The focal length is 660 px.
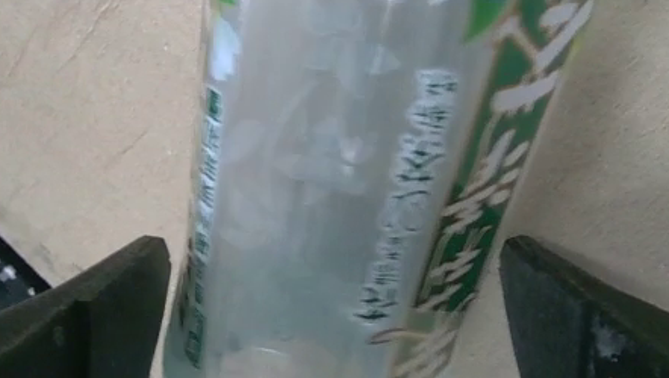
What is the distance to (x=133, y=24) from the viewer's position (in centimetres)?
18.3

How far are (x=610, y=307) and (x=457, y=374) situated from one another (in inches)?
3.37

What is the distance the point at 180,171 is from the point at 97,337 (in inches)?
3.94

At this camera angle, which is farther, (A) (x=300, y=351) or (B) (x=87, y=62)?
(B) (x=87, y=62)

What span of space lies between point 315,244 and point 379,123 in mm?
24

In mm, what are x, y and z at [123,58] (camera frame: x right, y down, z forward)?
(-61, -38, 190)

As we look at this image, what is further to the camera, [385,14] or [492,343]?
[492,343]

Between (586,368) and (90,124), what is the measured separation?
16.9cm

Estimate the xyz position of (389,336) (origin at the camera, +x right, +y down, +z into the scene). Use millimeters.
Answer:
(10, 26, 114)

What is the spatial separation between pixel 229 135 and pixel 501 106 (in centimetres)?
4.2

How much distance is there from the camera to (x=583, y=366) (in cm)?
9.8

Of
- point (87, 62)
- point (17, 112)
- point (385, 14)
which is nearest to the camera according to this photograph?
point (385, 14)

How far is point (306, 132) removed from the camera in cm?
9.7

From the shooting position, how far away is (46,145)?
228 millimetres

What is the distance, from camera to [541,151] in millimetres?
140

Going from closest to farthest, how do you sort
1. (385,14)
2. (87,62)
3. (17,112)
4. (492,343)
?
(385,14), (492,343), (87,62), (17,112)

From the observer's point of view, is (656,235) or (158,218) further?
(158,218)

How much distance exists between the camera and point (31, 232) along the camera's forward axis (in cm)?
25.7

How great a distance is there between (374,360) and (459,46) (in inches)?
2.33

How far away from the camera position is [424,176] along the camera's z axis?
0.093 m

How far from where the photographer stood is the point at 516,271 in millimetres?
134

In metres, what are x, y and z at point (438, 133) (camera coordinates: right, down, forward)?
(0.014, -0.008, 0.090)

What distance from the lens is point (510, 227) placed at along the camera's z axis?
15.1 cm
